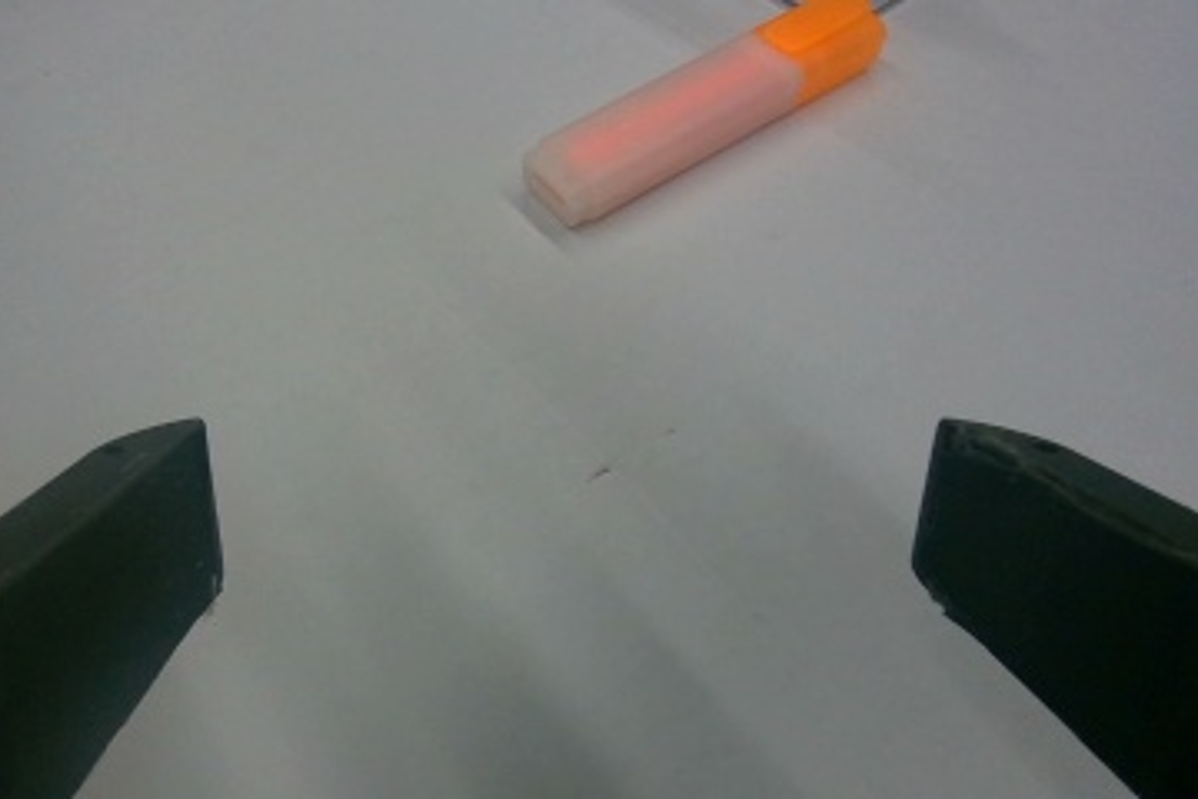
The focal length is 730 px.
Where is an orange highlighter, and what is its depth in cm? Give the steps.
Position in the image: (703, 108)
Opposite edges: (689, 62), (734, 144)
Apparent size = sqrt((734 - 689)**2 + (144 - 62)**2) = 94 px
True size ~ 2.6 cm
Depth = focal length * true size / apparent size = 730 * 2.6 / 94 = 20.2 cm
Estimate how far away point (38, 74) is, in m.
0.245
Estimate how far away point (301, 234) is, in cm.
19.9
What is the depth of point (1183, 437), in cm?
15.3
